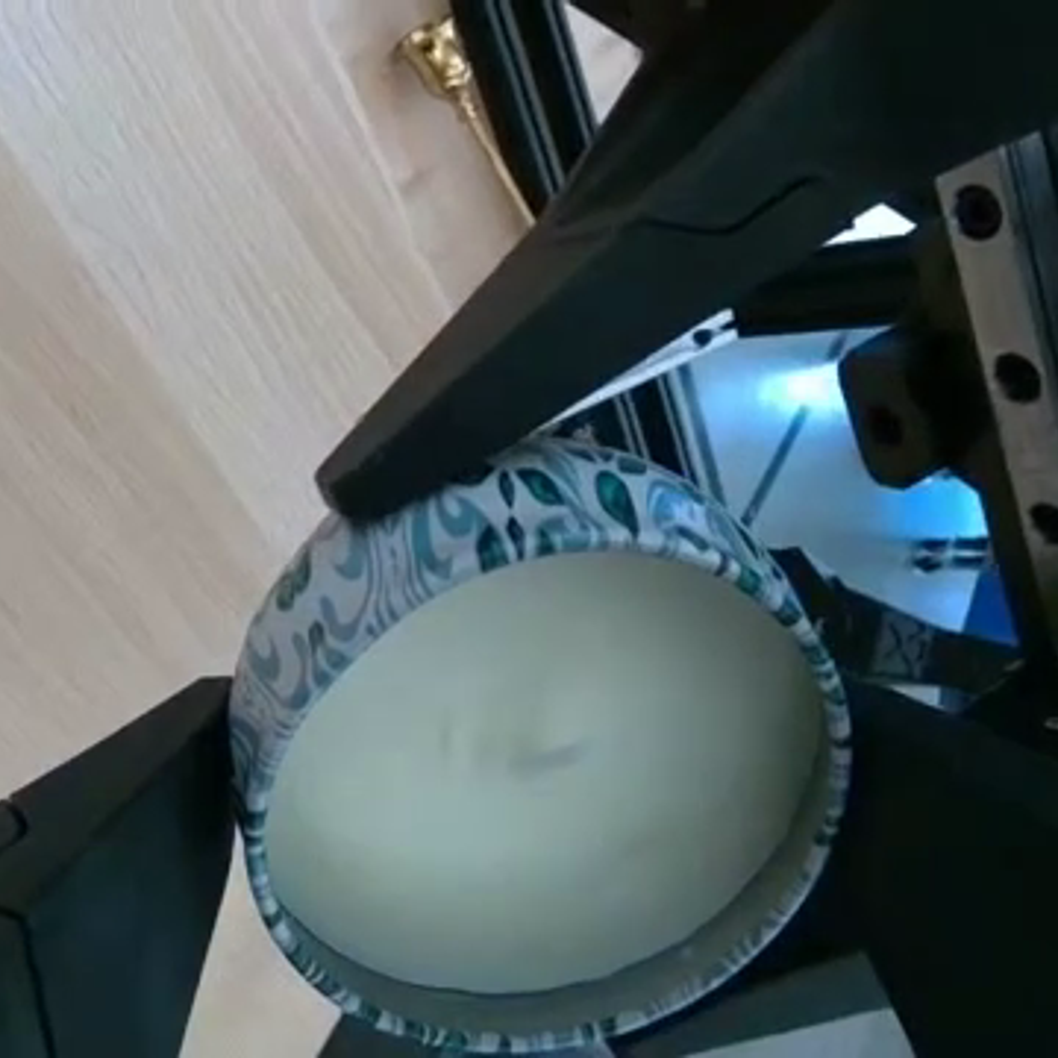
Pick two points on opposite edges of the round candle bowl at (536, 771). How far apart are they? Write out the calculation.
Physical size ≈ 5.7 cm
Opposite edges: (249, 864), (823, 644)
Size in the image = sqrt((823 - 249)^2 + (864 - 644)^2) = 615 px
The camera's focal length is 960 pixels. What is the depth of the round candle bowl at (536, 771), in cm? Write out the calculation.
Distance = focal length * physical size / size in the image = 960 * 5.7 / 615 = 8.9 cm
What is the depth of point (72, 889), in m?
0.066
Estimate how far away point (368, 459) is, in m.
0.088
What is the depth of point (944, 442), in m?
0.131
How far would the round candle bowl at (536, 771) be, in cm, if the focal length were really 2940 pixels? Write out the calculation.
Distance = focal length * physical size / size in the image = 2940 * 5.7 / 615 = 27.2 cm
